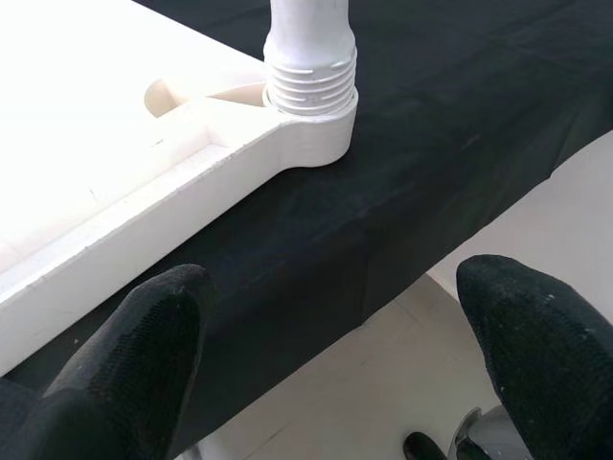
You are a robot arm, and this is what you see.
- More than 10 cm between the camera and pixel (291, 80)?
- Yes
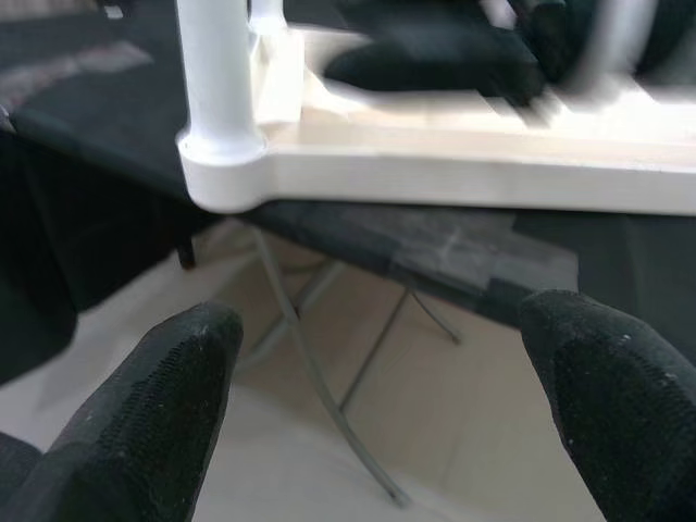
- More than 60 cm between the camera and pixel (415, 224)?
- No
